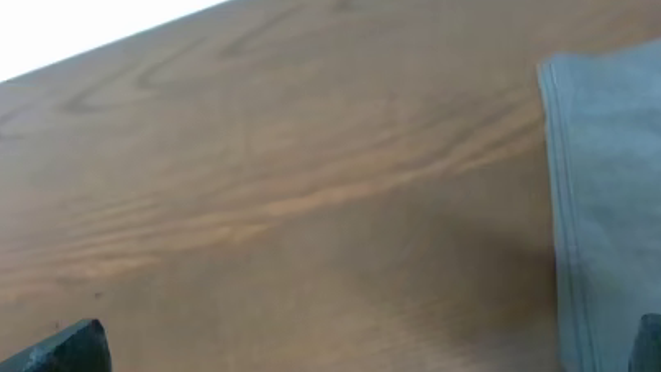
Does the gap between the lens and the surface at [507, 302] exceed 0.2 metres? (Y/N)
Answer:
Y
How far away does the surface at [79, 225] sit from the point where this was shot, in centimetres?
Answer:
about 49.7 centimetres
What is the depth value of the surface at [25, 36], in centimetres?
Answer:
about 66.4 centimetres
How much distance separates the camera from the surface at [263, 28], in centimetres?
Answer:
about 58.4 centimetres
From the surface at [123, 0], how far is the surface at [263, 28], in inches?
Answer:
about 7.3 inches
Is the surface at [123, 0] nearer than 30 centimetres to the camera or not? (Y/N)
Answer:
N
